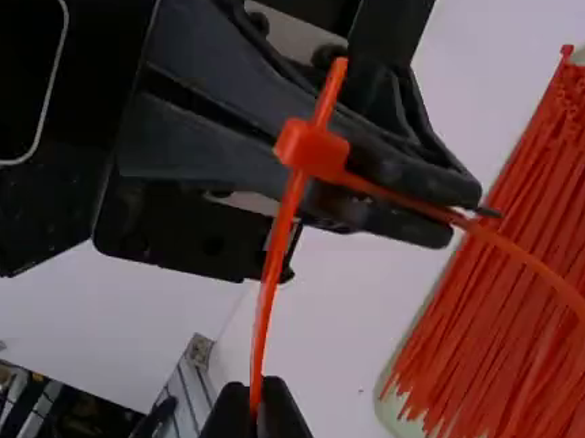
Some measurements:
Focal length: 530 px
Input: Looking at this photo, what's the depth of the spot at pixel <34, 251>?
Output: about 21.3 centimeters
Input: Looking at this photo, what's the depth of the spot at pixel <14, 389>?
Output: about 169.0 centimeters
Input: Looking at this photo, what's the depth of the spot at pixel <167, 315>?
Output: about 82.8 centimeters
